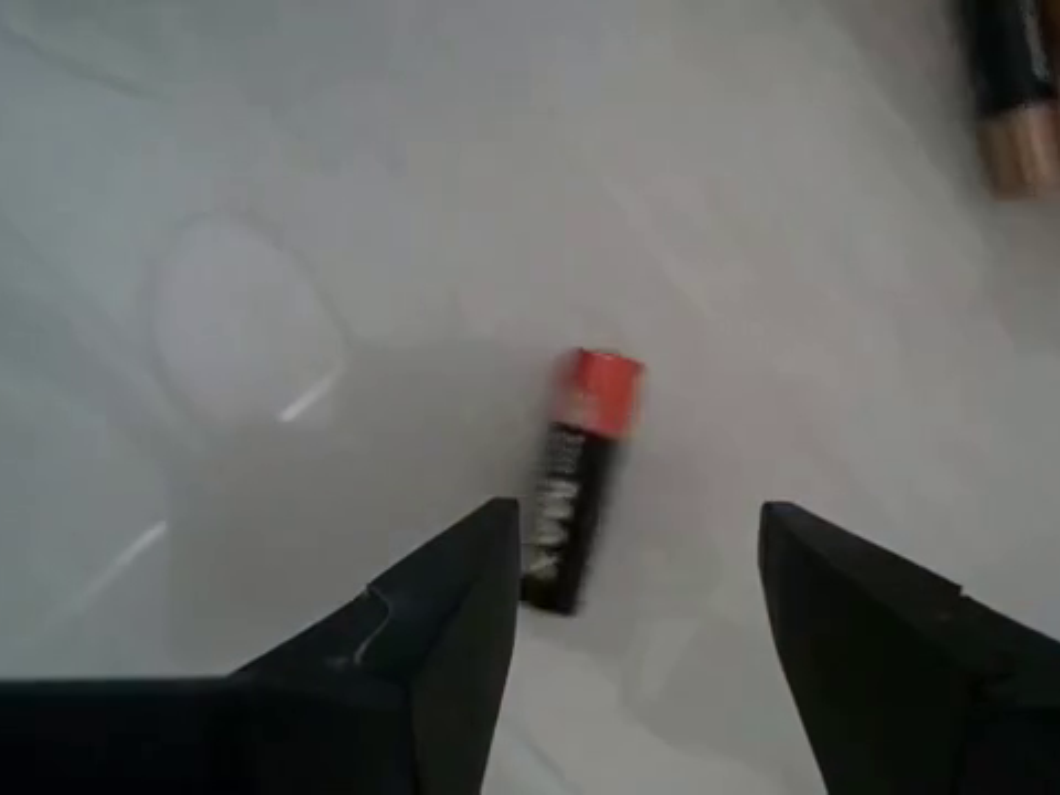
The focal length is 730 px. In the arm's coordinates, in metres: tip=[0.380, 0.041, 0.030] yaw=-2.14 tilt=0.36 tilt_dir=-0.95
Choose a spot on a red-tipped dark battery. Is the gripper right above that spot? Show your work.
Red-tipped dark battery: pixel (597, 394)
Going straight down, the gripper lands at: (604, 494)
Gap right in the picture ≈ -0.002 m
Gap up in the picture ≈ 0.019 m
Picture right, in the arm's axes = (cos(yaw), sin(yaw)) = (cos(-2.14), sin(-2.14)) = (-0.539, -0.842)
Picture up, in the arm's axes = (-sin(yaw), cos(yaw)) = (0.842, -0.539)
Move = gap right × picture right + gap up × picture up = -0.002 × (-0.539, -0.842) + 0.019 × (0.842, -0.539) = (0.017, -0.009) m
Goal = tip + move = (0.380, 0.041) + (0.017, -0.009) = (0.397, 0.032) m
Length of the move = √(0.017² + (-0.009)²) = 0.019 m
Lined up (within 0.02 m)? 0.019 < 0.02, so yes
